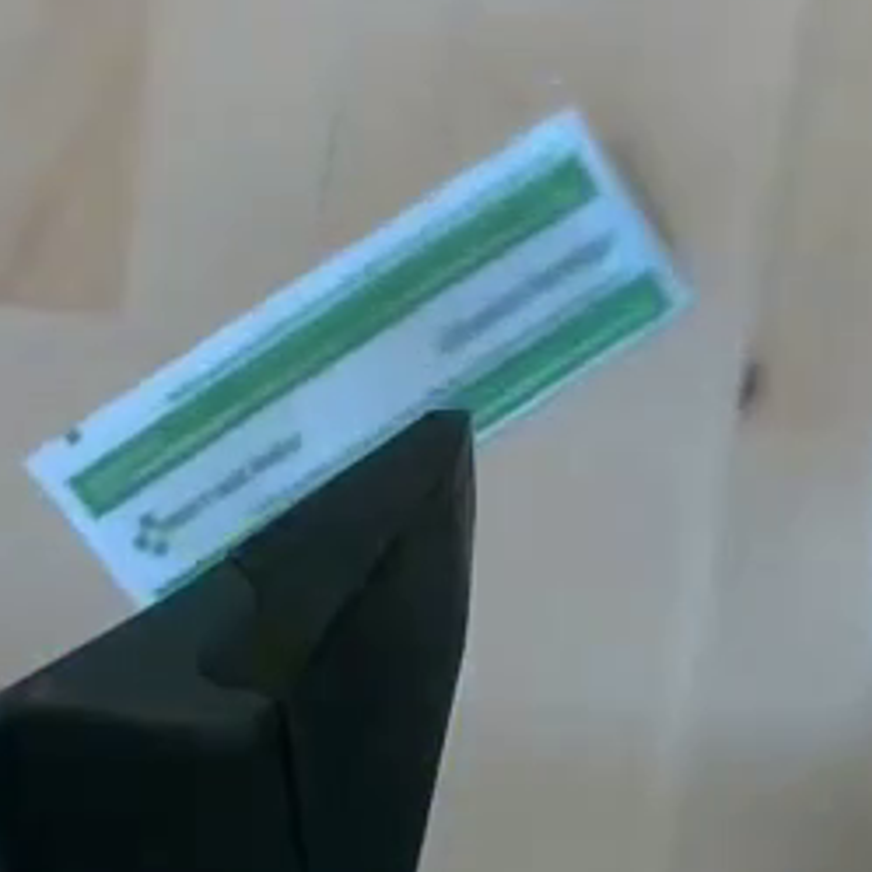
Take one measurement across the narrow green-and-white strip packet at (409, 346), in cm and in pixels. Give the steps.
True size: about 9.1 cm
Edge pixels: (93, 550), (635, 202)
Size in pixels = sqrt((635 - 93)^2 + (550 - 202)^2) = 644 px
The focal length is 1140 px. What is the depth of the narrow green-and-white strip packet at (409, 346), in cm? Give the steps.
Depth = focal length * true size / size in pixels = 1140 * 9.1 / 644 = 16.1 cm
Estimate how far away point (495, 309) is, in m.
0.16
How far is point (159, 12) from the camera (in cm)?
14.8
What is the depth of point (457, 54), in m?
0.15
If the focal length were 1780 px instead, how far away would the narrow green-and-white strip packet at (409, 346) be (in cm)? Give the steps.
Depth = focal length * true size / size in pixels = 1780 * 9.1 / 644 = 25.2 cm
